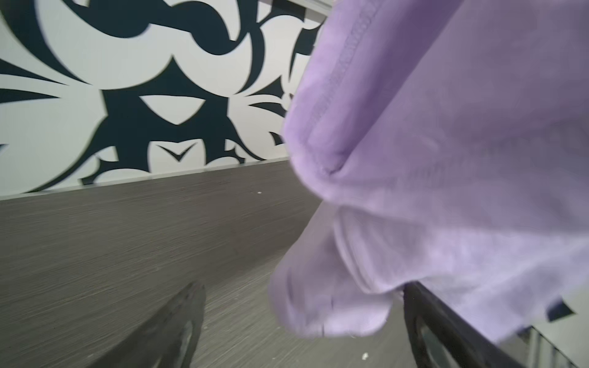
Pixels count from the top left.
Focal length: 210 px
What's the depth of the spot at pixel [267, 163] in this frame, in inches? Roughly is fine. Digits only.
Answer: 26
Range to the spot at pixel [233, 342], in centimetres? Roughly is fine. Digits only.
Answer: 31
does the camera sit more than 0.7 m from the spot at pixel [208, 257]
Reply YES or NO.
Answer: NO.
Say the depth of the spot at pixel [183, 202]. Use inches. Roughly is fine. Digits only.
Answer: 18
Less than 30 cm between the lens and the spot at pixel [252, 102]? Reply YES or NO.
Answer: NO.
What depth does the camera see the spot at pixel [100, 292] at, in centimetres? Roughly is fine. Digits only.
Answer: 30
